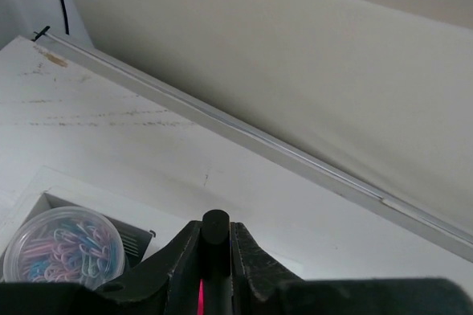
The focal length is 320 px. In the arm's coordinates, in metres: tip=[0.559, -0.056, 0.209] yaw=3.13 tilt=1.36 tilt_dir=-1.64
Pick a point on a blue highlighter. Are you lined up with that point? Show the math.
Blue highlighter: at (214, 241)
Spot straight below the gripper: (215, 227)
Offset right in the image ≈ -0.005 m
Offset up in the image ≈ -0.015 m
Image right, in the arm's axes = (cos(yaw), sin(yaw)) = (cos(3.13), sin(3.13)) = (-1.000, 0.012)
Image up, in the arm's axes = (-sin(yaw), cos(yaw)) = (-0.012, -1.000)
Move = offset right × image right + offset up × image up = -0.005 × (-1.000, 0.012) + (-0.015) × (-0.012, -1.000) = (0.005, 0.015) m
New position = tip + move = (0.559, -0.056) + (0.005, 0.015) = (0.564, -0.041) m
Length of the move = √(0.005² + 0.015²) = 0.016 m
Lined up (within 0.02 m)? 0.016 < 0.02, so yes
